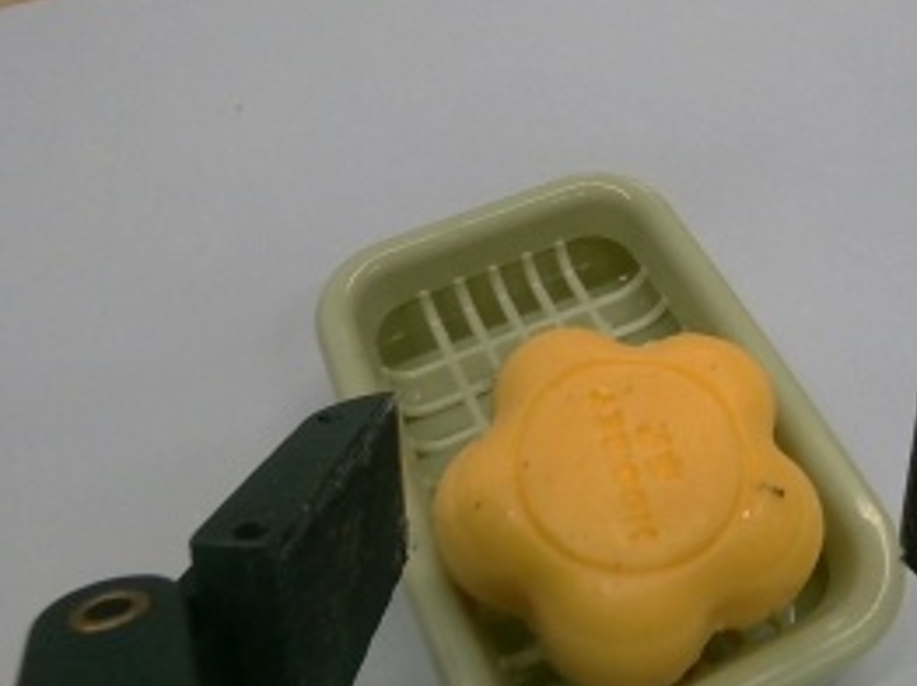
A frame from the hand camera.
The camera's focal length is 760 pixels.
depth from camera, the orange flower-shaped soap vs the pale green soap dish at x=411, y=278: closer
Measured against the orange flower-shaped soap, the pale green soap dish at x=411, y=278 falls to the left in the image.
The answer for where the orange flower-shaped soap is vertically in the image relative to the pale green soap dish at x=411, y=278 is down.
